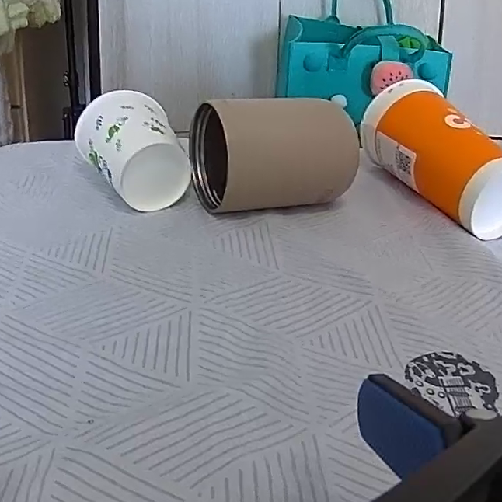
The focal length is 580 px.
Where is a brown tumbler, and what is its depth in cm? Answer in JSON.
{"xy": [274, 154], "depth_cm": 35.6}
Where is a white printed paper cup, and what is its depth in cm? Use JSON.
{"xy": [131, 149], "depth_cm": 37.0}
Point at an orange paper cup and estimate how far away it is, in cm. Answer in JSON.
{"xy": [443, 158], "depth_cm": 37.2}
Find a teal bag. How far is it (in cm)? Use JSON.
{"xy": [365, 63], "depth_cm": 85.7}
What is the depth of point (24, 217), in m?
0.384
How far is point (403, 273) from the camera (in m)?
0.324
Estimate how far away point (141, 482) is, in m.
0.194
